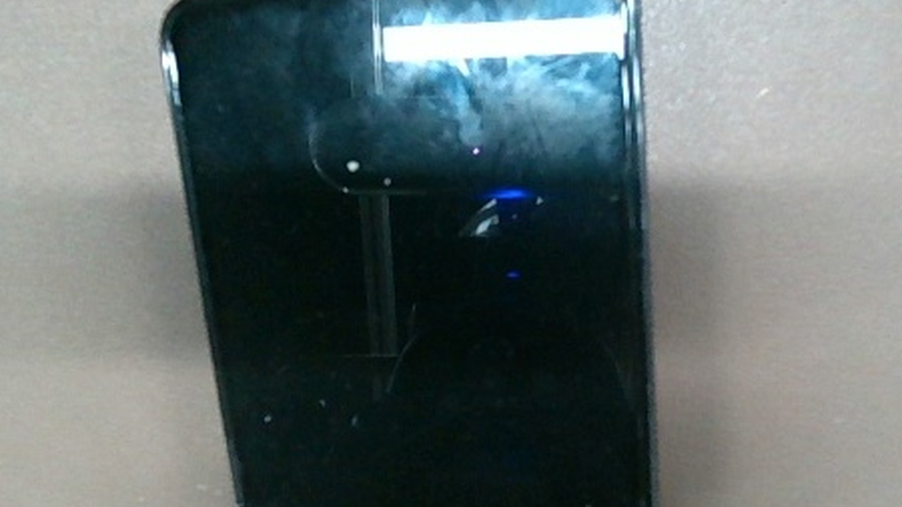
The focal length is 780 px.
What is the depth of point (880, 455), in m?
0.141
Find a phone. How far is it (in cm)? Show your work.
Location: (415, 147)
Edges: (218, 395), (651, 378)
Span in pixels = sqrt((651 - 218)**2 + (395 - 378)**2) = 433 px
Actual span ~ 7.1 cm
Depth = focal length * actual span / span in pixels = 780 * 7.1 / 433 = 12.8 cm
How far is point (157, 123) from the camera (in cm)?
12.9
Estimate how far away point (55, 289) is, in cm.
13.5
